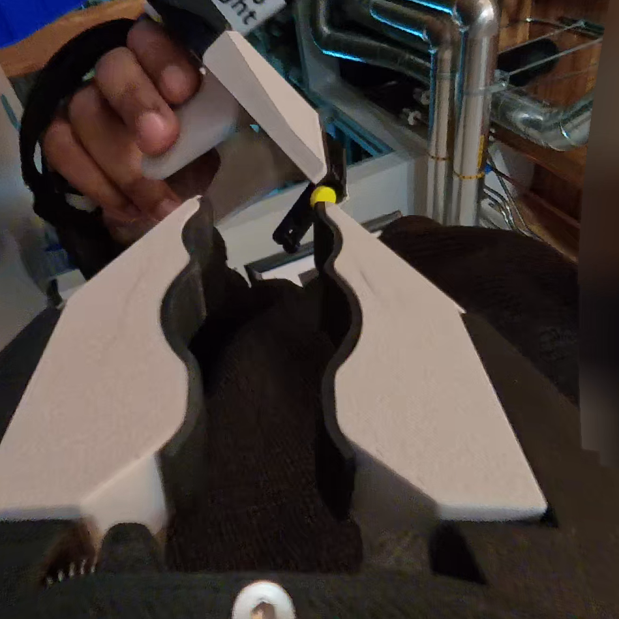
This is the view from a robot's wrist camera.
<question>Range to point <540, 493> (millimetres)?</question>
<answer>70 millimetres.</answer>
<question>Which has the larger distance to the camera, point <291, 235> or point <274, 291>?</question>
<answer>Point <274, 291>.</answer>
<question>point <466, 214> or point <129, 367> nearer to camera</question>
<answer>Point <129, 367>.</answer>
